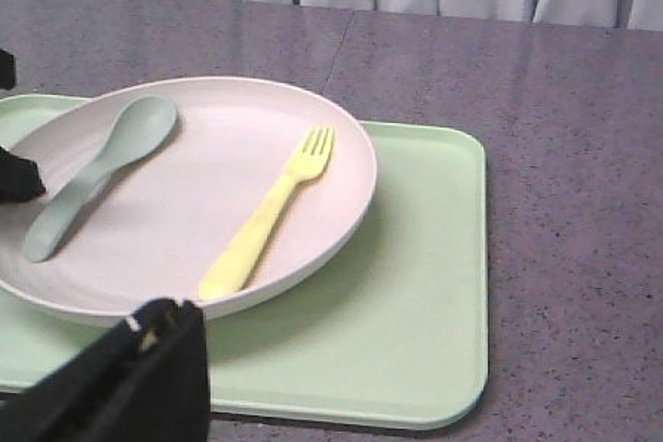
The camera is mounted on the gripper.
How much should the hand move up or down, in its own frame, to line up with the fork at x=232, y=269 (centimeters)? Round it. 15 centimeters down
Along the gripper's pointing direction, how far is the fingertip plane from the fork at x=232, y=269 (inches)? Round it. Approximately 11 inches
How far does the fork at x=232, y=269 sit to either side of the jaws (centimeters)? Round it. 11 centimeters to the left
